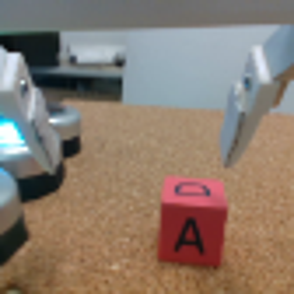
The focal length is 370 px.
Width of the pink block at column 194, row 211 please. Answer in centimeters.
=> 2.9 cm
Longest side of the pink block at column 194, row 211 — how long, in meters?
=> 0.042 m
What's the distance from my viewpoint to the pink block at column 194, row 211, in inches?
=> 7.1 in
